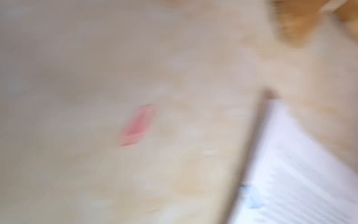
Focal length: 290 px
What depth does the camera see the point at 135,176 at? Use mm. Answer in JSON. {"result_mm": 207}
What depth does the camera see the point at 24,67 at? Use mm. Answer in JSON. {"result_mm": 190}
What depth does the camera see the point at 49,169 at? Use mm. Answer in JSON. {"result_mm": 189}
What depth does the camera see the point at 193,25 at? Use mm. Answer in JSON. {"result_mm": 236}
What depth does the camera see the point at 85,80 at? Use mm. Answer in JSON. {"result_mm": 201}
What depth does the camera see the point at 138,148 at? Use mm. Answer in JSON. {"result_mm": 210}
